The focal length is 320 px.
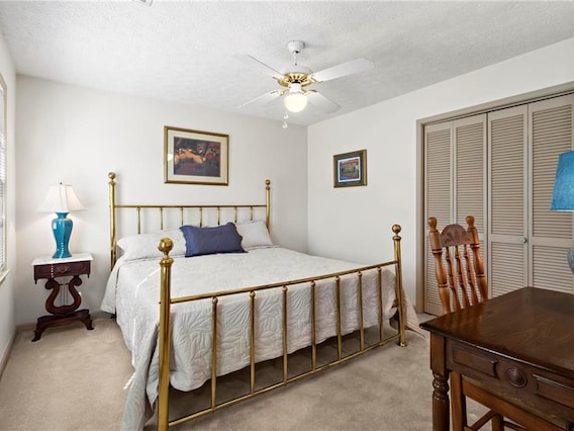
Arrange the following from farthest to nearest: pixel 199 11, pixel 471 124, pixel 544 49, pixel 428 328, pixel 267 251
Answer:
pixel 267 251 → pixel 471 124 → pixel 544 49 → pixel 199 11 → pixel 428 328

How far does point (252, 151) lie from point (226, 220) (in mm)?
1028

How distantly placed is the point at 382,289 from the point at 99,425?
2.07m

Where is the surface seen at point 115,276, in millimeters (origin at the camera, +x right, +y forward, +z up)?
(-1674, 3122, -596)

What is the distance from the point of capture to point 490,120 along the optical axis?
3037 mm

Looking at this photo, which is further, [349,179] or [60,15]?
[349,179]

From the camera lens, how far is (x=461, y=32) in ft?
7.82

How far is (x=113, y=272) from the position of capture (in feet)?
10.5

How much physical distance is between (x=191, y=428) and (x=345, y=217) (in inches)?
127

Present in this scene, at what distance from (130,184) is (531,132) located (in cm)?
394

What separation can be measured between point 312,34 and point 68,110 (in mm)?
2597

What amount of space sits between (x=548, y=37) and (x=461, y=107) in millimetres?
811

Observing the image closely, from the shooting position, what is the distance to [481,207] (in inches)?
123

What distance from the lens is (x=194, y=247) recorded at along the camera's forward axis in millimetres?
3426

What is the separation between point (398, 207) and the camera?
12.4ft

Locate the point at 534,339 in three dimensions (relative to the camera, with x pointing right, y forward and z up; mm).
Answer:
(759, 1005, -381)

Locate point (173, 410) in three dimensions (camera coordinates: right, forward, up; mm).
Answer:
(-664, 1869, -1134)

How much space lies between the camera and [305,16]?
213 cm

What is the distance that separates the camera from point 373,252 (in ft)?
13.3

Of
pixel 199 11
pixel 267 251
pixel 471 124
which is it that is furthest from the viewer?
pixel 267 251

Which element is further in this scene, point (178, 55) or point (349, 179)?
point (349, 179)

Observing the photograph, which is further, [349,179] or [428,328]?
[349,179]

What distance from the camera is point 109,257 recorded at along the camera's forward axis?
349 centimetres
